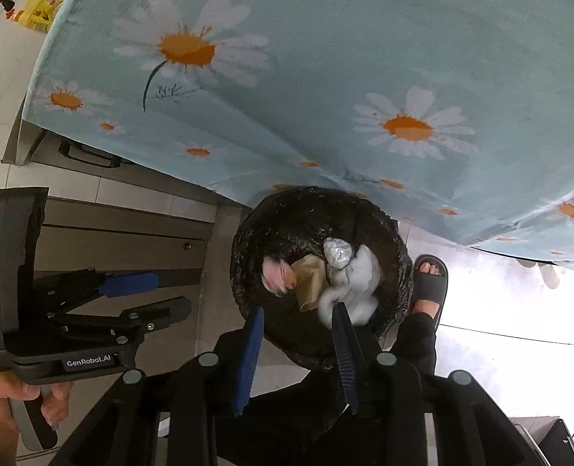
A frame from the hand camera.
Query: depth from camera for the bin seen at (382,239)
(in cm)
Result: The bin seen at (382,239) sits about 32.7 cm away.
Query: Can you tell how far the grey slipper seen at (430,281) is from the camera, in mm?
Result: 667 mm, roughly.
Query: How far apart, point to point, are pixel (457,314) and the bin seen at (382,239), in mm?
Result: About 611 mm, straight-line.
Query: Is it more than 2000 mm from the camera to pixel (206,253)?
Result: no
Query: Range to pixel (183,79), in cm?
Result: It's 9.4 cm away.
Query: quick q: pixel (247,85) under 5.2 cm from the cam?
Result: no
